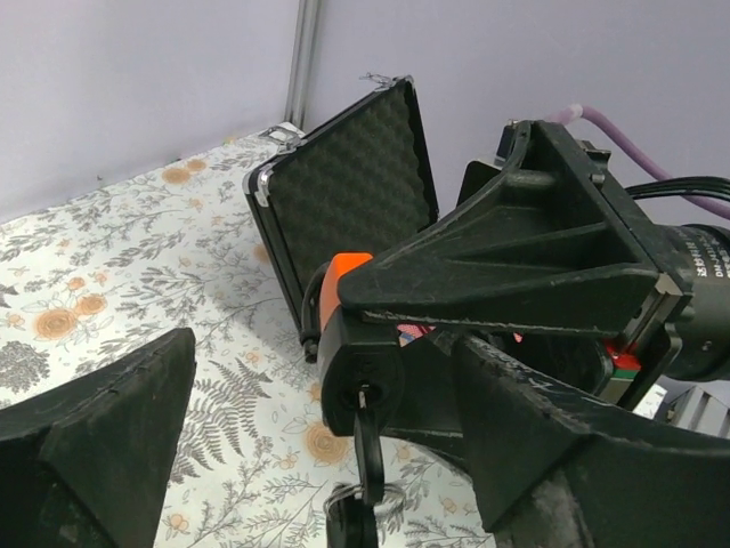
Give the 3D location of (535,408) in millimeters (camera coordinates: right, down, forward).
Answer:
(31, 25, 92)

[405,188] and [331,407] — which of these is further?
[405,188]

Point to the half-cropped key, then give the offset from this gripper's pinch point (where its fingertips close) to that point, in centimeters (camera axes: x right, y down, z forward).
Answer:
(351, 526), offset (1.1, 4.4, -2.4)

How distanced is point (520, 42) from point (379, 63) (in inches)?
8.57

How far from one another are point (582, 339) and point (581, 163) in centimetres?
5.9

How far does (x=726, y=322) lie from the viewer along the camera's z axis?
6.60 inches

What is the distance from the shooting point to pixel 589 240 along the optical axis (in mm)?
144

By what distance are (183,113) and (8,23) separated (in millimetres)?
255

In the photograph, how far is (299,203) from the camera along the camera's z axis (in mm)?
443

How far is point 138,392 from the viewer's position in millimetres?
104

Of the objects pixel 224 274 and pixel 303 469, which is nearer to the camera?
pixel 303 469

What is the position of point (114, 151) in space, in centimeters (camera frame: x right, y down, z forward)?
(-34.8, -17.0, 65.3)

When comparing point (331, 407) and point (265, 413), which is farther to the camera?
point (265, 413)

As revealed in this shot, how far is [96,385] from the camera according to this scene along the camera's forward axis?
9.4 centimetres

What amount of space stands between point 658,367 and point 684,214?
20.67 inches

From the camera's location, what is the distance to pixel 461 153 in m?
0.725

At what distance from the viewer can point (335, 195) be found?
1.640ft

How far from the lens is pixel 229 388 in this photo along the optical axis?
0.495m
